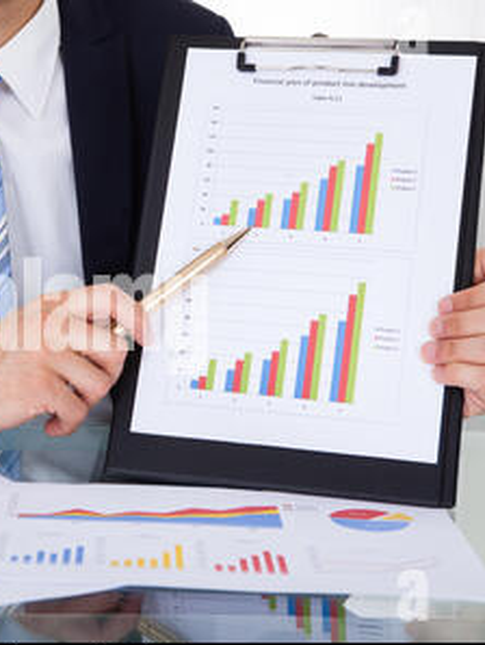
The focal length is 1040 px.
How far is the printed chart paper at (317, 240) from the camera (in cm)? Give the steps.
Edges: (327, 46), (286, 449)
True size: about 34.5 cm
Apparent size = sqrt((327 - 286)^2 + (449 - 46)^2) = 405 px
Distance = focal length * true size / apparent size = 1040 * 34.5 / 405 = 88.6 cm
